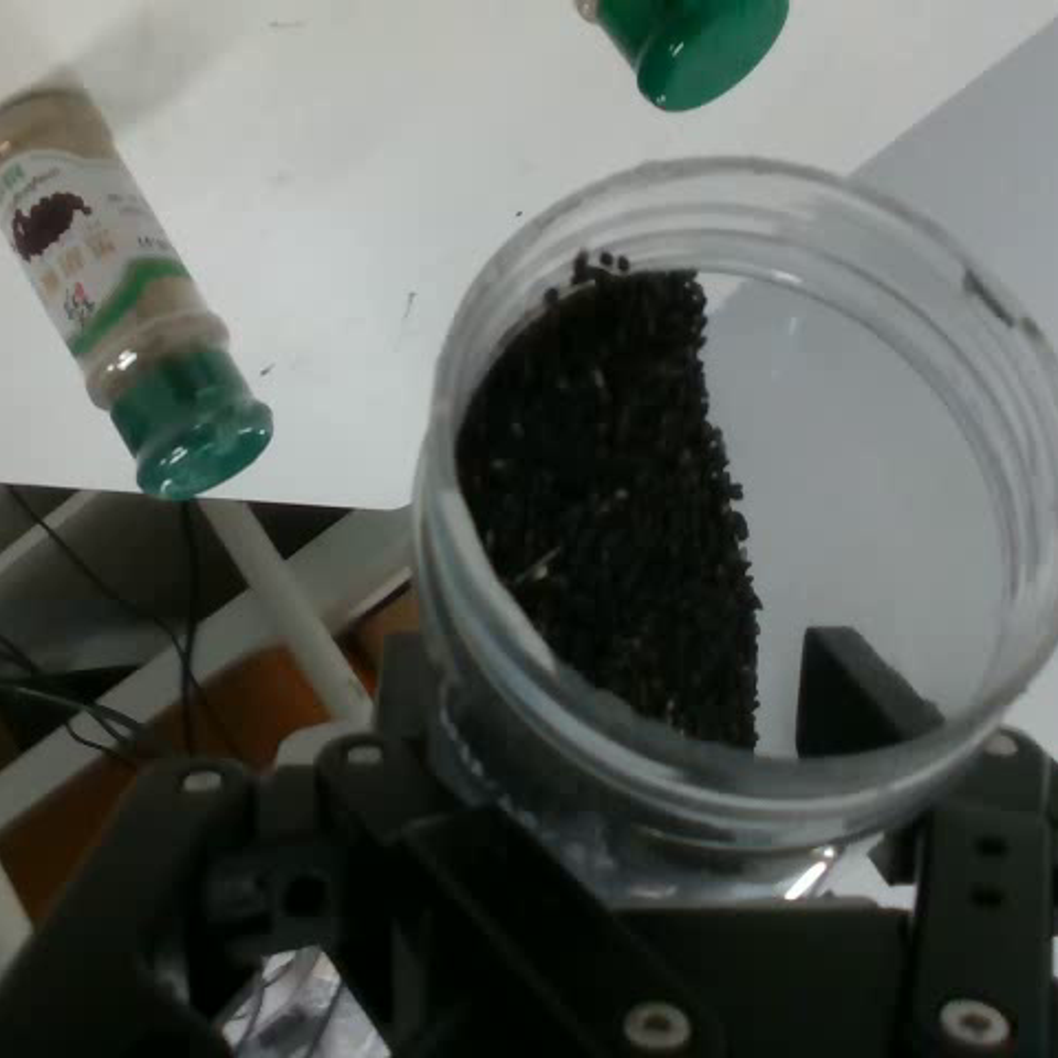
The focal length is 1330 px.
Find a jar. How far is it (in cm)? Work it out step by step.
Location: (117, 292)
Endpoints: (12, 99), (223, 479)
Apparent size = sqrt((223 - 12)^2 + (479 - 99)^2) = 435 px
Physical size ≈ 10.9 cm
Depth = focal length * physical size / apparent size = 1330 * 10.9 / 435 = 33.3 cm
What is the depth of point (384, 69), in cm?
41.5
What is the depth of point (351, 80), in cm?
41.1
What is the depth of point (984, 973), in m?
0.100
